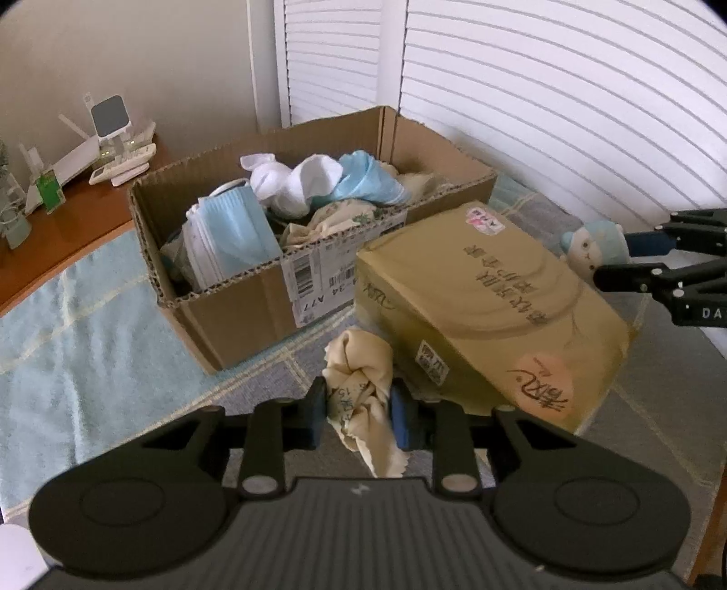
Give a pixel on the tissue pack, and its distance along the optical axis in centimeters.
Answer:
(491, 312), 13.9 centimeters

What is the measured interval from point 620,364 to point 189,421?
0.176 meters

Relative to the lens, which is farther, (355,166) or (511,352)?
(355,166)

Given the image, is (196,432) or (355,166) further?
(355,166)

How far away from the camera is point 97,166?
0.479 metres

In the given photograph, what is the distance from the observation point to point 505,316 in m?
0.139

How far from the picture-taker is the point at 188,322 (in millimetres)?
139

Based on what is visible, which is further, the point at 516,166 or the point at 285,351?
the point at 516,166

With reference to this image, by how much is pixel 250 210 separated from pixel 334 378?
4.34 inches

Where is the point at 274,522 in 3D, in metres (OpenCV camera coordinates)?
(-0.015, 0.037, 0.049)

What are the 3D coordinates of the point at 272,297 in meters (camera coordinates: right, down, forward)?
(-0.043, -0.004, 0.163)

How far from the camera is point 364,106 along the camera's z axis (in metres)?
0.534

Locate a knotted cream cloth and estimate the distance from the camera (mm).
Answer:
(358, 386), 132 mm

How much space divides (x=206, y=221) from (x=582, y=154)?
34.3cm

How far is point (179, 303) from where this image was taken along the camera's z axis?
0.129 meters

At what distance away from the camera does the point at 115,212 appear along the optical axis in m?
0.389

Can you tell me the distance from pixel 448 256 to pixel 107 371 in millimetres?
224

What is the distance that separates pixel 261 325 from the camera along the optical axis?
0.173 meters

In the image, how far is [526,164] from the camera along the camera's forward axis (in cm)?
33.0
